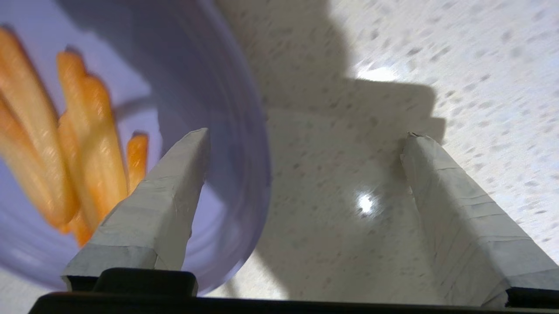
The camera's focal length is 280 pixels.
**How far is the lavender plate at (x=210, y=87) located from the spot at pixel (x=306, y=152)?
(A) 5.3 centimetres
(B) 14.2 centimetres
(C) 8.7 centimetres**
(A)

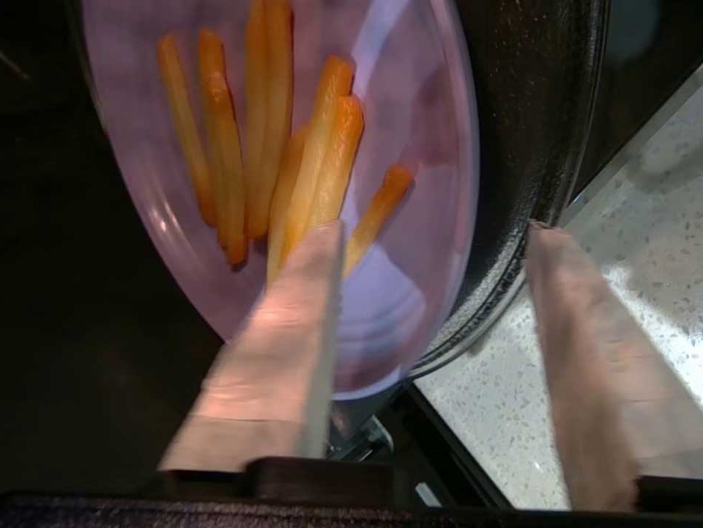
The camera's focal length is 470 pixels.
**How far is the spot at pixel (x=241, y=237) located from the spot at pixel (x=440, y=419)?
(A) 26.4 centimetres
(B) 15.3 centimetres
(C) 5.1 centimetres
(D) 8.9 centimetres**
(B)

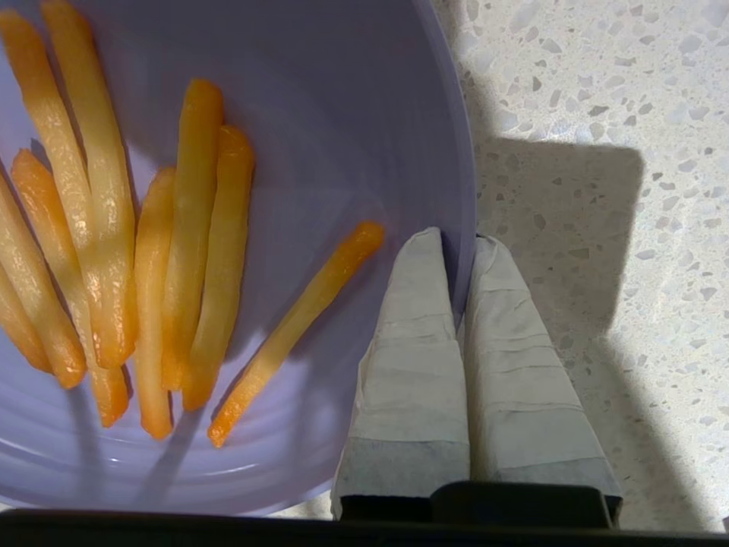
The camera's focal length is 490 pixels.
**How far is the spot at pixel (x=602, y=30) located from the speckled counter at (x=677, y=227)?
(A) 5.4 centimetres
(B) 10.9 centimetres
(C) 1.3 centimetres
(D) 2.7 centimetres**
(A)

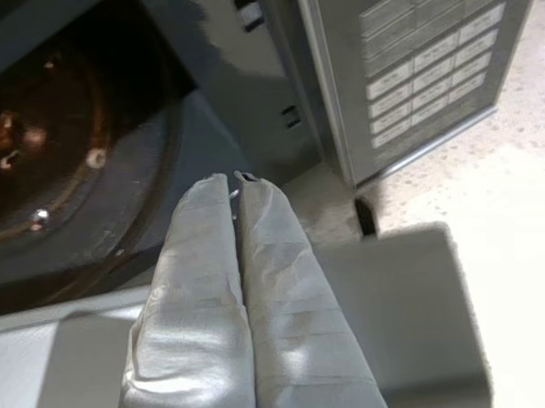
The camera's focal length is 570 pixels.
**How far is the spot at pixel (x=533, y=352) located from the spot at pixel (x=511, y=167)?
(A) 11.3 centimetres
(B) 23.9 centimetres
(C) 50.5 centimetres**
(A)

